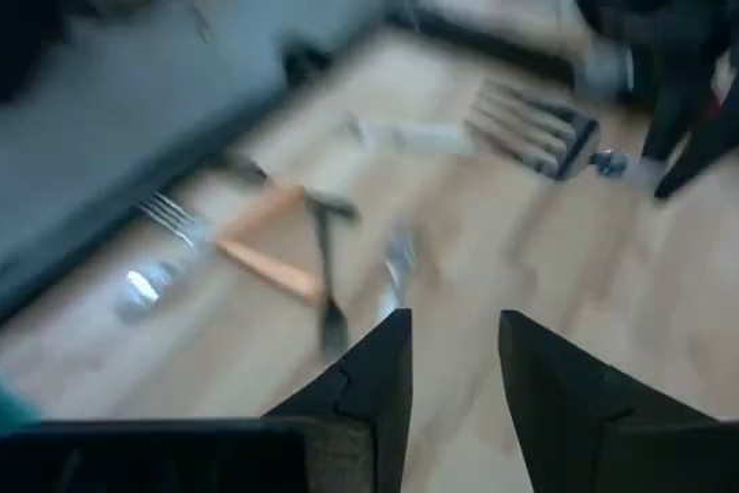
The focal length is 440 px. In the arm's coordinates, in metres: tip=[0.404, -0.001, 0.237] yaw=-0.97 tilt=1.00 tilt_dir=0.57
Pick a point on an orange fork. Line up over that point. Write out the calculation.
Orange fork: pixel (278, 269)
Spot straight below the gripper: (416, 491)
Error right in the image ≈ -0.126 m
Error up in the image ≈ 0.176 m
Image right, in the arm's axes = (cos(yaw), sin(yaw)) = (cos(-0.97), sin(-0.97)) = (0.565, -0.825)
Image up, in the arm's axes = (-sin(yaw), cos(yaw)) = (0.825, 0.565)
Move = error right * image right + error up * image up = -0.126 * (0.565, -0.825) + 0.176 * (0.825, 0.565) = (0.074, 0.203) m
New position = tip + move = (0.404, -0.001) + (0.074, 0.203) = (0.478, 0.202) m
Length of the move = sqrt(0.074^2 + 0.203^2) = 0.216 m
Already lined up (within 0.02 m)? 0.216 >= 0.02, so no
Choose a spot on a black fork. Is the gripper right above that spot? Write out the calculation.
Black fork: pixel (327, 267)
Spot straight below the gripper: (416, 491)
Error right in the image ≈ -0.084 m
Error up in the image ≈ 0.185 m
Image right, in the arm's axes = (cos(yaw), sin(yaw)) = (cos(-0.97), sin(-0.97)) = (0.565, -0.825)
Image up, in the arm's axes = (-sin(yaw), cos(yaw)) = (0.825, 0.565)
Move = error right * image right + error up * image up = -0.084 * (0.565, -0.825) + 0.185 * (0.825, 0.565) = (0.105, 0.174) m
New position = tip + move = (0.404, -0.001) + (0.105, 0.174) = (0.509, 0.173) m
Length of the move = sqrt(0.105^2 + 0.174^2) = 0.203 m
Lined up (within 0.02 m)? 0.203 >= 0.02, so no
